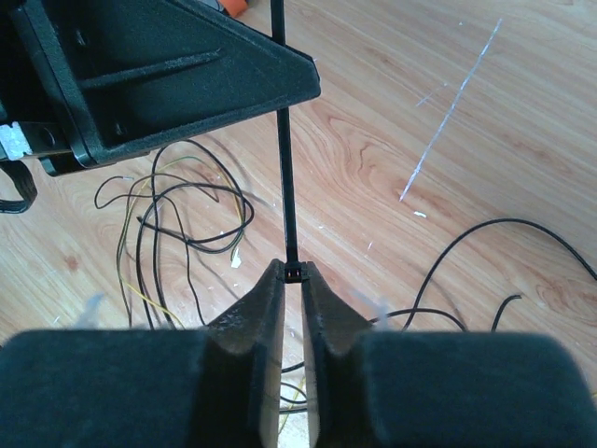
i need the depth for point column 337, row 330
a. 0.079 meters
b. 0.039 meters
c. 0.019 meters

a

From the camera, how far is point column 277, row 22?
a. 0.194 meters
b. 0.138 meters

b

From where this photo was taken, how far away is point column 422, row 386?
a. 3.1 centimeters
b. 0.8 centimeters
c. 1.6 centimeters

a

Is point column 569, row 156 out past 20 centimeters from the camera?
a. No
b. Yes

b

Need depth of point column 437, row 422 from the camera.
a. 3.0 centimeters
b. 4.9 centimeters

a

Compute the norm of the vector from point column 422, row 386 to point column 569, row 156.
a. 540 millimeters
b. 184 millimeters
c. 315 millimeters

c

